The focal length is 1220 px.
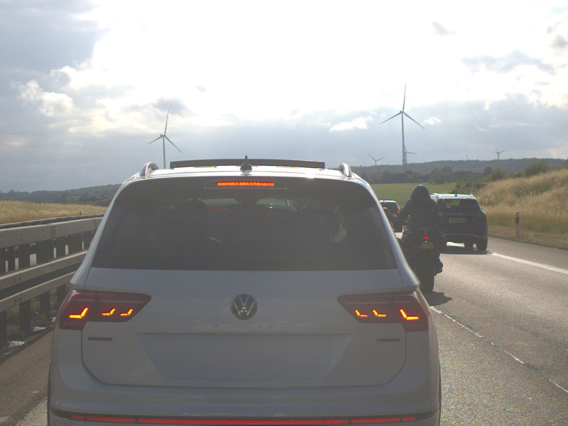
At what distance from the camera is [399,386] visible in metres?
5.08

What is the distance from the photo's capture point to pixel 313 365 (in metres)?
5.34

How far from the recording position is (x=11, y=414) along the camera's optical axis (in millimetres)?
8335

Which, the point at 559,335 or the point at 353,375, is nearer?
the point at 353,375

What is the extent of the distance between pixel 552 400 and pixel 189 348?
4.82 metres

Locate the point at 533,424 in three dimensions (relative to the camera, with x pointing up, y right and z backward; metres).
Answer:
(-1.39, 1.65, -8.05)

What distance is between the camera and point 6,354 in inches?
481

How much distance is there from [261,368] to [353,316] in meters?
0.44

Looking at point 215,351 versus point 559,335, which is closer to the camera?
point 215,351

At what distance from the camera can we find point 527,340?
42.4 feet

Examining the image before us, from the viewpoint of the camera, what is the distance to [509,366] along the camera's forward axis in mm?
10870

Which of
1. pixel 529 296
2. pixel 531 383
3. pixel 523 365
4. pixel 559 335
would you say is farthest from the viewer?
pixel 529 296

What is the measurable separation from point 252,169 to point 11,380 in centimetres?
428

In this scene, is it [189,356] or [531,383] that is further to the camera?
[531,383]

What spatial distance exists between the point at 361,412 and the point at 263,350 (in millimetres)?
496

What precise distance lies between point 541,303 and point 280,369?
12.7m

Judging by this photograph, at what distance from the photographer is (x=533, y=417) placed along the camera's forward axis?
326 inches

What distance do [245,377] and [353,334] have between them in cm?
53

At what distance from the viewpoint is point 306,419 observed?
516cm

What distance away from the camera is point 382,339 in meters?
5.05

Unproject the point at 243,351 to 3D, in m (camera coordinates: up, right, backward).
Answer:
(-0.57, -0.17, -5.03)

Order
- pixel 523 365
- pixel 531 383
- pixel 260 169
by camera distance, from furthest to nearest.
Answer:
1. pixel 523 365
2. pixel 531 383
3. pixel 260 169

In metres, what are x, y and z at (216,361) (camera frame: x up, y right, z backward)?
(-0.61, -0.28, -5.03)
